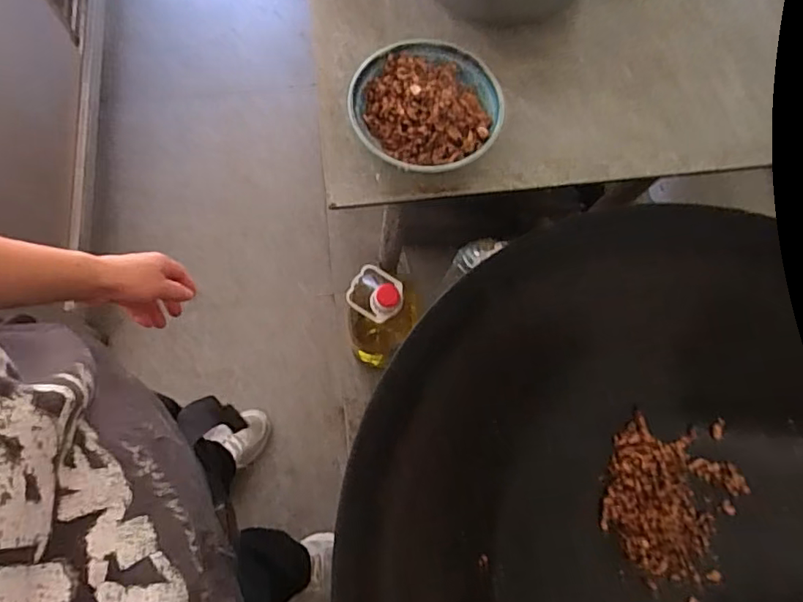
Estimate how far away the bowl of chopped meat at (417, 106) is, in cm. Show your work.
Opposite edges: (347, 106), (505, 106)
Physical span ≈ 15.7 cm
Span in the image = 505 - 347 = 158 px
Focal length ≈ 560 px
Depth = focal length × physical span / span in the image = 560 × 15.7 / 158 = 55.6 cm
